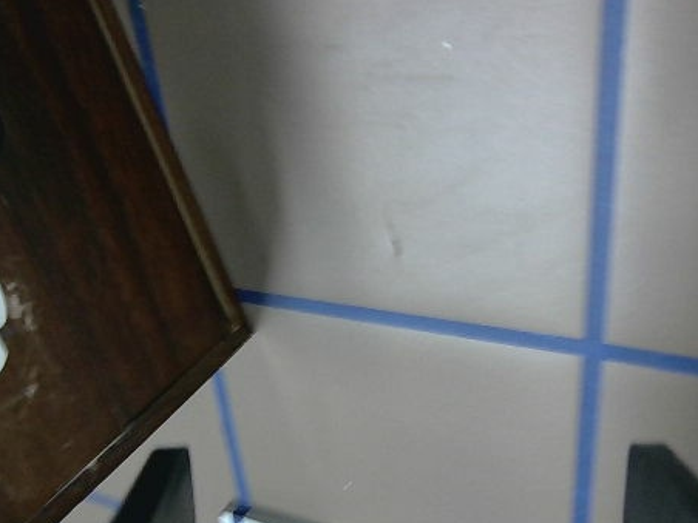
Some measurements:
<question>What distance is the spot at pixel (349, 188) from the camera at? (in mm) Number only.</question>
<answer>372</answer>
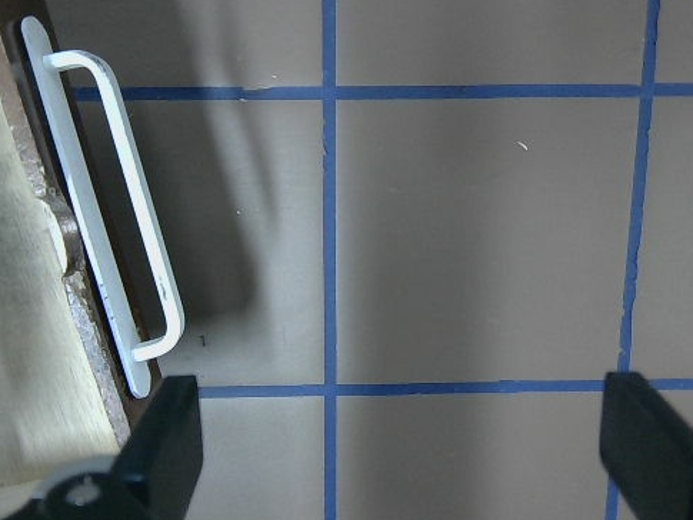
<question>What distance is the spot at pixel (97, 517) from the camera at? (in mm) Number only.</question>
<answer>97</answer>
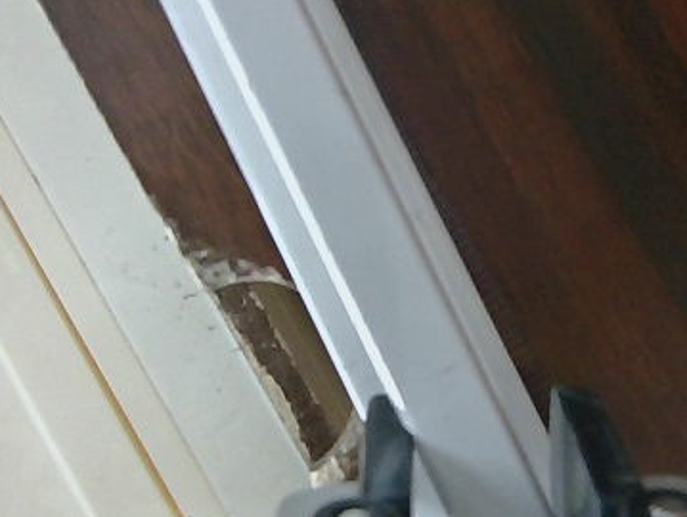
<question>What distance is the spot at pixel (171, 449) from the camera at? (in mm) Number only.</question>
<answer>266</answer>
